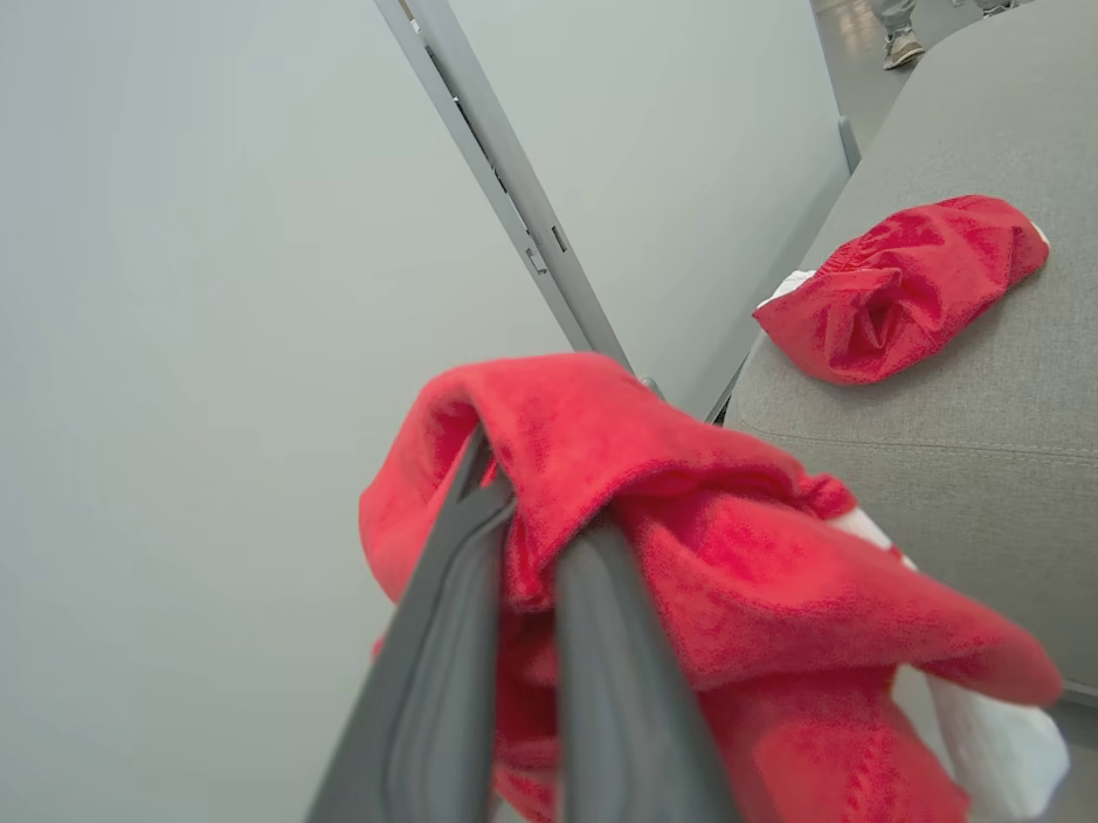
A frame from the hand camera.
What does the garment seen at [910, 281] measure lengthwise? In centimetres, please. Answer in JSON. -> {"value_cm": 20.4}
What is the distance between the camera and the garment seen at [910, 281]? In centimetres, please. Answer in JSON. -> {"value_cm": 43.0}
